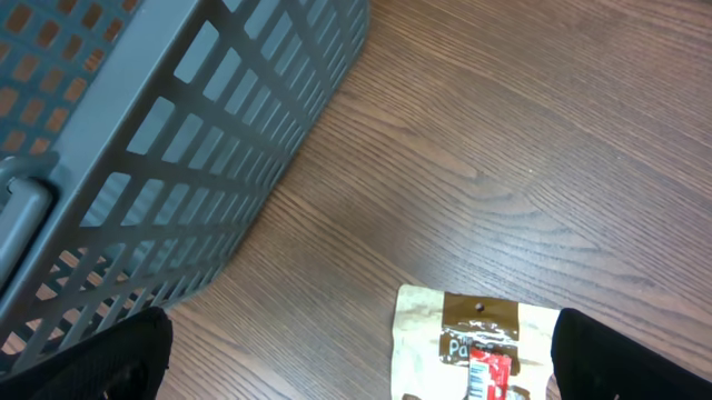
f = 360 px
- Per the end effector's camera, does it need to go up or down to point at the grey plastic lattice basket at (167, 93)?
- Up
- How much left-right adjustment before the fingers are lined up with the grey plastic lattice basket, in cm? Don't use digits.
- Eight centimetres to the left
- Would a 4.1 centimetres advance of the TCP along its approach vector fall short of the grey plastic lattice basket?
- Yes
